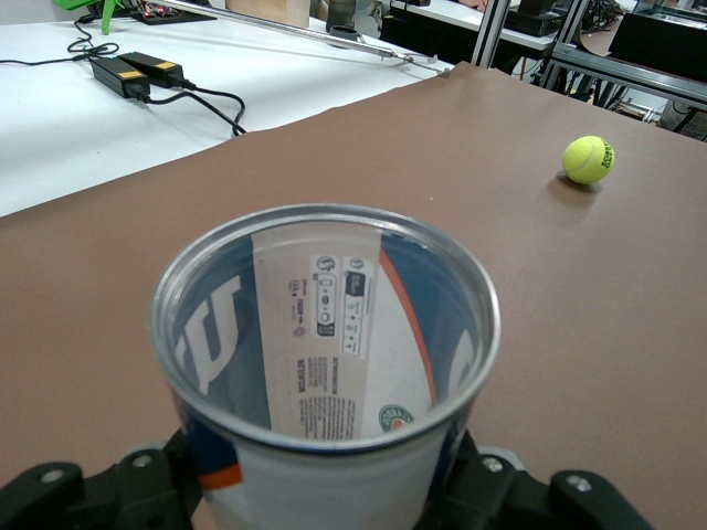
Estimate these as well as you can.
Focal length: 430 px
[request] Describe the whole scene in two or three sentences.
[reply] A see-through container with a blue, white and orange label fills the lower middle of the view, with black gripper parts on either side of it. Behind it, a yellow-green tennis ball sits on a brown tabletop. Further back there is a white table with black power adapters and cables, along with metal framing and other equipment.
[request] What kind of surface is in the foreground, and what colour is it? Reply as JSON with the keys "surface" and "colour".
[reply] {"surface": "tabletop", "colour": "brown"}
[request] Which has more distance from the camera: the loose ball at (589, 159) or the spot at pixel (203, 290)?
[reply] the loose ball at (589, 159)
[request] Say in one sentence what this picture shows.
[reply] A clear, empty plastic container with a printed label is held by a black gripper over a brown table, with a tennis ball further back.
